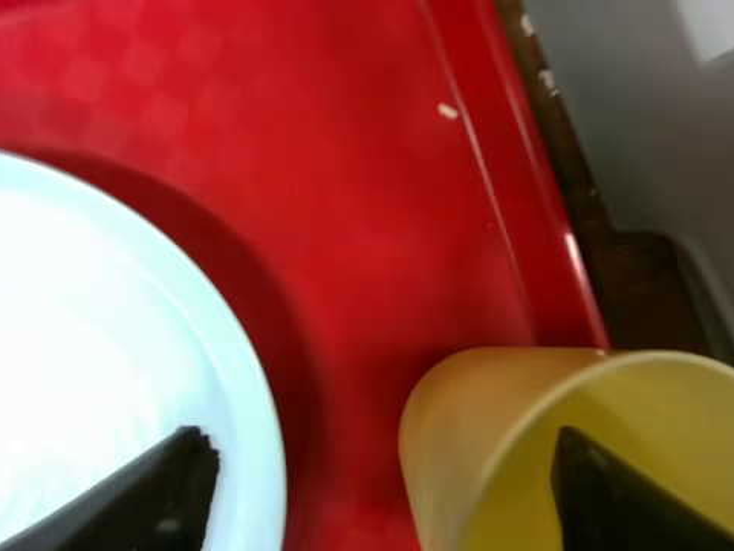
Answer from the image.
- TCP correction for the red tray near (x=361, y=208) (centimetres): left by 0.7, up by 2.2
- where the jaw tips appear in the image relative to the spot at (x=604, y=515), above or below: above
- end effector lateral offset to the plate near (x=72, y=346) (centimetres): left by 9.1
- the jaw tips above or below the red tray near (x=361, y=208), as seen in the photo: below
